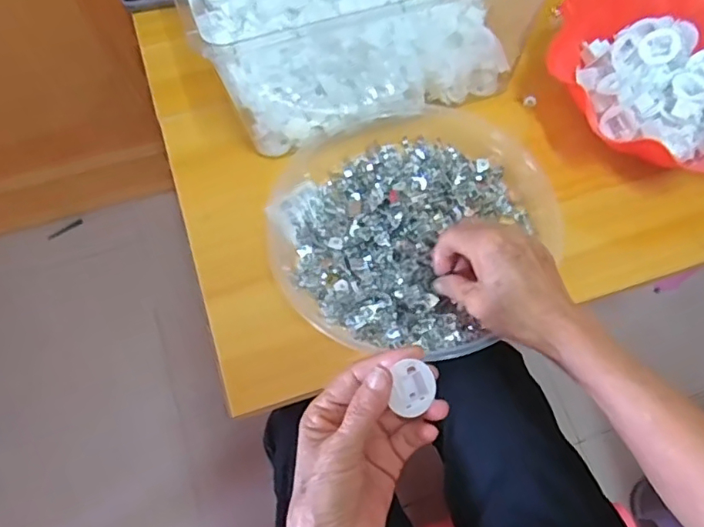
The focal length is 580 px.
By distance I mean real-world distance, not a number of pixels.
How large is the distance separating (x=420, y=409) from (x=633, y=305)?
2.944ft

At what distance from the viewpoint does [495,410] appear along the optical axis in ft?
1.607

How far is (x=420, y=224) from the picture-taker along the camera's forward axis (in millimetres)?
484

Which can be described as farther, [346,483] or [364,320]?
[364,320]

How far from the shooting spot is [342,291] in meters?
0.470

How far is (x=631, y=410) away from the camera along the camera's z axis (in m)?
0.338

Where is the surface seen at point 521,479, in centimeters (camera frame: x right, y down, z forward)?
(14.9, 18.9, 47.4)

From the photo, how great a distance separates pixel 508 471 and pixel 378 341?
0.550 ft

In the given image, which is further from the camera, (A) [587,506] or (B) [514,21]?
(B) [514,21]

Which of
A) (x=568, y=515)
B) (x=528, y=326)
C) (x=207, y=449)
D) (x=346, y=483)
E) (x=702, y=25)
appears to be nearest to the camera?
(x=346, y=483)

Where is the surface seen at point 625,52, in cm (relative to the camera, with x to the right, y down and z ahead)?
(24.9, -18.9, 52.1)

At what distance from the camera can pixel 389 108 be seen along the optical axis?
53.8 centimetres

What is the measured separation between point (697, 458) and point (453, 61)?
0.374 metres

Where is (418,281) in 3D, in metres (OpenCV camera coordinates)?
(0.056, 0.016, 0.466)

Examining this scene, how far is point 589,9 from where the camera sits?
548 millimetres

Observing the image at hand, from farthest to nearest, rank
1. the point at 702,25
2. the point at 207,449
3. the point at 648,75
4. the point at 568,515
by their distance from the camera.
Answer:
1. the point at 207,449
2. the point at 702,25
3. the point at 648,75
4. the point at 568,515

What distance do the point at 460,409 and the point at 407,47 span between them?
0.336m

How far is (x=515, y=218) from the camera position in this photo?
50.6 centimetres

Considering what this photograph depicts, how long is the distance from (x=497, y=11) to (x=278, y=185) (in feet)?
0.939

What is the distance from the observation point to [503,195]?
0.517 m

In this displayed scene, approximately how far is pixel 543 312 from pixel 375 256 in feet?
0.501

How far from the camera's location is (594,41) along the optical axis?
1.780ft

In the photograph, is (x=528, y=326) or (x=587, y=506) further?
(x=587, y=506)
